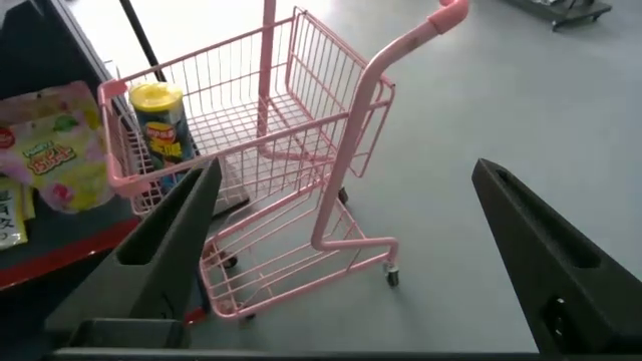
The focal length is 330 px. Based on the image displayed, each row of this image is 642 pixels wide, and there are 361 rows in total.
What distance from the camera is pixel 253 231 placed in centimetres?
121.6

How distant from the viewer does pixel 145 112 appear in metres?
0.45

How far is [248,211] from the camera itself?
4.435 feet

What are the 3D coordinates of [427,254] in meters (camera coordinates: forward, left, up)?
(1.189, -0.390, -0.266)

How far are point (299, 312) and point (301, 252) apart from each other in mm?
208

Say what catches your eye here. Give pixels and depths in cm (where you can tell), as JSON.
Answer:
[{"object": "cart", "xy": [300, 150]}, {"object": "can", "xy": [164, 124], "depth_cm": 46.6}]

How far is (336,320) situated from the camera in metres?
1.04

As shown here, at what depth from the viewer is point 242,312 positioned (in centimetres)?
92.8

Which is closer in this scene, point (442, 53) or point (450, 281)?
point (450, 281)

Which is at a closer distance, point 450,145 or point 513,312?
point 513,312

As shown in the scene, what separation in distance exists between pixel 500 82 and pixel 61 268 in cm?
212.2

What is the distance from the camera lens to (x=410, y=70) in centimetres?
198.4

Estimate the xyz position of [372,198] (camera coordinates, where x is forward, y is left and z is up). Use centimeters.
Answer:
(135.8, -21.7, -7.2)

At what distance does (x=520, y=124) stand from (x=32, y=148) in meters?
1.88

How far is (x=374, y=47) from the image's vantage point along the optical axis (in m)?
2.29

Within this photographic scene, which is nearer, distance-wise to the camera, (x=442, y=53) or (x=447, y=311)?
(x=447, y=311)

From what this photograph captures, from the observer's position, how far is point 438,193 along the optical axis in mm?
1372

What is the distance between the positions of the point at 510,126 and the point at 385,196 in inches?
31.81
